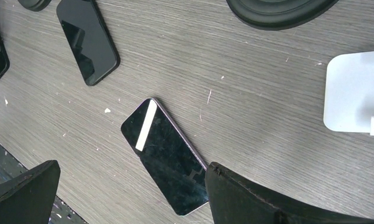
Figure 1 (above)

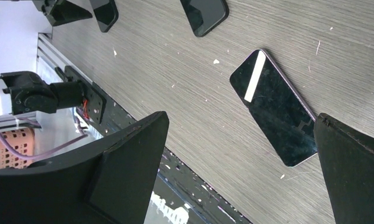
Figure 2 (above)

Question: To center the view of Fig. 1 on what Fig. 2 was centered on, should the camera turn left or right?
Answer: left

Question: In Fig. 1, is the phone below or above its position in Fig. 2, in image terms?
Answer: below

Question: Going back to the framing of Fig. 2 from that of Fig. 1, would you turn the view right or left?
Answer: left

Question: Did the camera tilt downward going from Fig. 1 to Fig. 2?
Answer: yes

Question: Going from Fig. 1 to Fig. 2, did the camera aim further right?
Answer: no

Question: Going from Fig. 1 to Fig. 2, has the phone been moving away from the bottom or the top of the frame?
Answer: the bottom

